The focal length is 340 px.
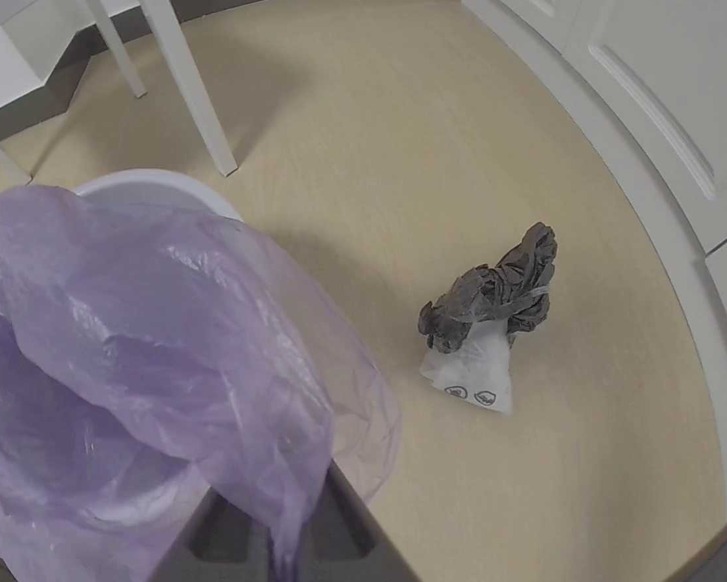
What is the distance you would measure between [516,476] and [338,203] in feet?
1.325

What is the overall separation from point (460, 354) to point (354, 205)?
0.250 m

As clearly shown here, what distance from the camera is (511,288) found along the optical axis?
0.983ft

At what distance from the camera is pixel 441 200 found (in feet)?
1.577

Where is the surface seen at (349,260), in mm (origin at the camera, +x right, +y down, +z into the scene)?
(-17, -39, 442)

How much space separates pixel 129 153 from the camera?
1.648ft

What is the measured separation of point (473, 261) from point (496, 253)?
0.036m

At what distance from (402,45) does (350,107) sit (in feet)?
0.794

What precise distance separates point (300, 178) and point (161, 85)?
45.0cm

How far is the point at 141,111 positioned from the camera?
0.547 m

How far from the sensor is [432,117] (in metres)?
0.544

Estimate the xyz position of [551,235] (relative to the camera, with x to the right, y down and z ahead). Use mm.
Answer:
(168, -45, 291)

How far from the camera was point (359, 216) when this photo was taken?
46.6 cm

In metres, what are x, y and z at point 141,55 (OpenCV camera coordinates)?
(-0.552, -0.617, 0.633)

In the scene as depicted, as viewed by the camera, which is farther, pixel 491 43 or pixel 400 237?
pixel 491 43

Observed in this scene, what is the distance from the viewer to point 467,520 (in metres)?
0.337

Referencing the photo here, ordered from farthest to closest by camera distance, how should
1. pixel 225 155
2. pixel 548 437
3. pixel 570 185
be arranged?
pixel 570 185
pixel 225 155
pixel 548 437

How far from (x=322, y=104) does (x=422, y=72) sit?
0.213 metres

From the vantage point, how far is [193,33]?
665 millimetres

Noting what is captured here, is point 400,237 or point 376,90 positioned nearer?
point 400,237

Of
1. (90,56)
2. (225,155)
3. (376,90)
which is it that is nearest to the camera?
(225,155)

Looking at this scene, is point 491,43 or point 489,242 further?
point 491,43

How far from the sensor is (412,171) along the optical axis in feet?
1.633
